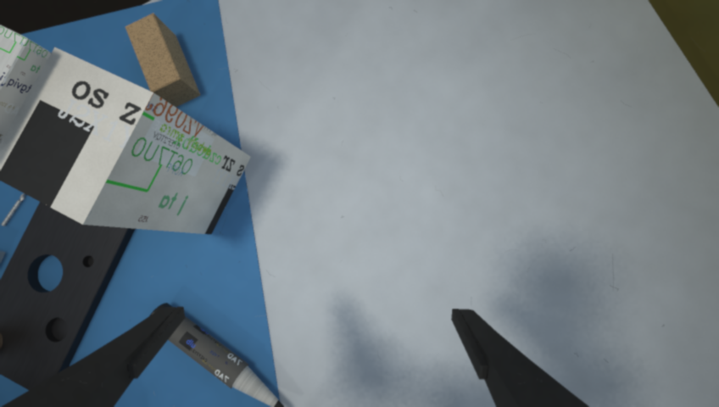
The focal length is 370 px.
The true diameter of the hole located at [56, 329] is 0.017 meters.
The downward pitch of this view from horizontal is 82 deg.
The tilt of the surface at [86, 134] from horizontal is 0 deg.
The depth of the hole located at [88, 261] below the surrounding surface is 0.005 meters.
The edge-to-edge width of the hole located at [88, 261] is 0.009 meters.
